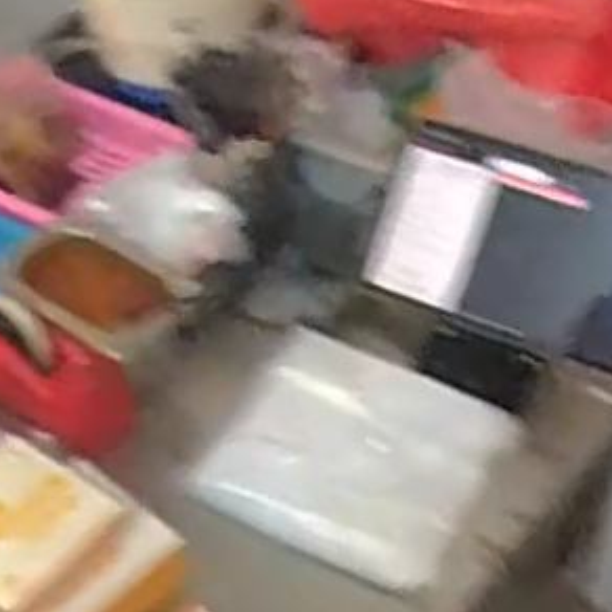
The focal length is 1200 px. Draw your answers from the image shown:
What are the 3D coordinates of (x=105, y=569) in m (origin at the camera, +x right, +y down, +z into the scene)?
(-0.140, 0.184, 0.826)

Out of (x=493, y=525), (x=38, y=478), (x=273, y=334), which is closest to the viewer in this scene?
(x=38, y=478)

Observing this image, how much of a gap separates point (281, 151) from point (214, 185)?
0.246 feet

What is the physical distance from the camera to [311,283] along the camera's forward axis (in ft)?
4.00

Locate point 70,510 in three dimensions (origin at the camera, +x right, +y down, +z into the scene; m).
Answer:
(-0.159, 0.138, 0.799)

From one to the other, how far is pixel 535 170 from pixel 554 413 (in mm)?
225

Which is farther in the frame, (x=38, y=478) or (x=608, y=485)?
(x=608, y=485)

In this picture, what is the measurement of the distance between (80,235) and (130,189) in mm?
78

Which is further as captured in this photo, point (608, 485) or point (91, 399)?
point (608, 485)

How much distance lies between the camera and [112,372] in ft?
3.42

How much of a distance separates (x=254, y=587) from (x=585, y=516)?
0.82 meters

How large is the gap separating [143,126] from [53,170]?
11.5cm

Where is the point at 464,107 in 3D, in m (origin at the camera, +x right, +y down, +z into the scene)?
(0.146, -0.184, 1.130)

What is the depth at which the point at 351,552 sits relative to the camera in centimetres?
95.8

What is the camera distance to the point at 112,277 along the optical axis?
1.07 metres

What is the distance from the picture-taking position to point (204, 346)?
1062 millimetres

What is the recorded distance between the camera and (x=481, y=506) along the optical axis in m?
0.99

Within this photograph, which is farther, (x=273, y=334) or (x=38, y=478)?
(x=273, y=334)

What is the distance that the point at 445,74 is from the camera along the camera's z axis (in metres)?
1.14

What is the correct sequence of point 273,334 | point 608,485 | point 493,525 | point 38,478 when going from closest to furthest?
point 38,478, point 493,525, point 273,334, point 608,485

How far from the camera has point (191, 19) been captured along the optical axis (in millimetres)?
1318

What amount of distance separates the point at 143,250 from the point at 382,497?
0.32 meters

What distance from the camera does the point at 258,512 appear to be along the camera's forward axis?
0.98m
